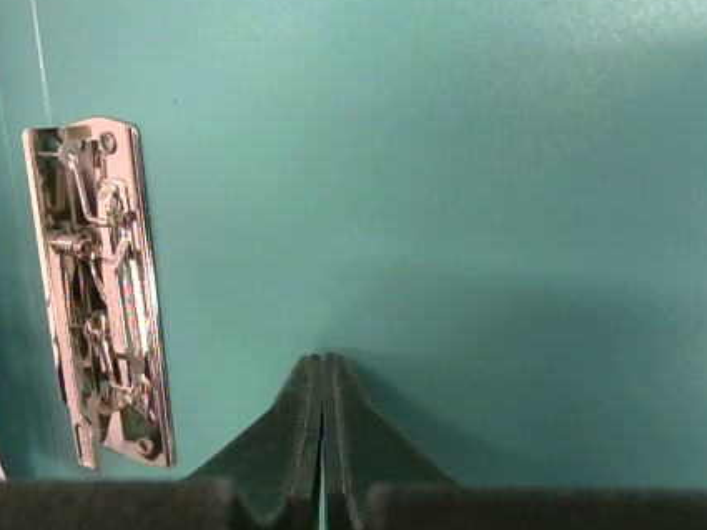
the surface at [303, 205] / the surface at [608, 271] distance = 6.4 centimetres
the surface at [568, 128] depth estimate = 11.5 centimetres
the surface at [568, 128] to the surface at [396, 173] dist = 3.4 centimetres
